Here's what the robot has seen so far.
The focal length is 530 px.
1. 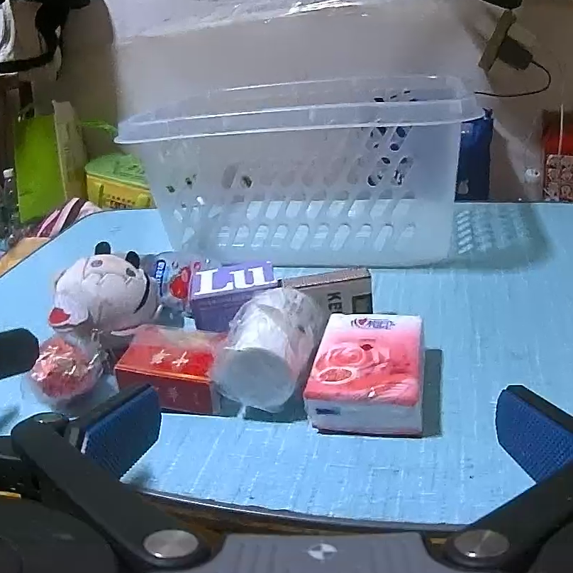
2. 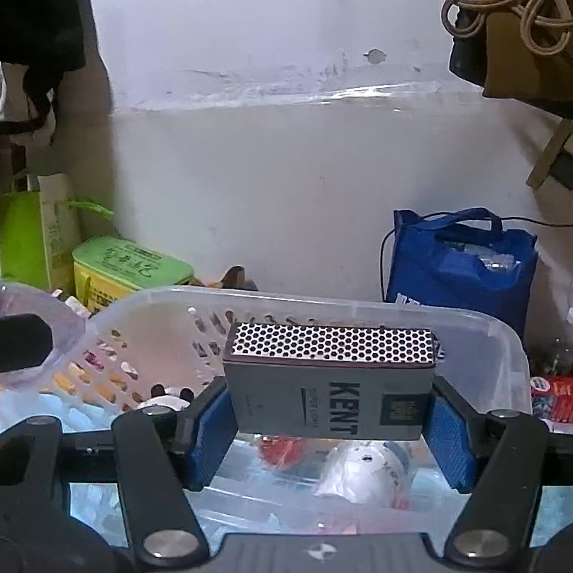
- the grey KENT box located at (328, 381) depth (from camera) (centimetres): 12.5
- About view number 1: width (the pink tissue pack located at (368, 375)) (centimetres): 5.5
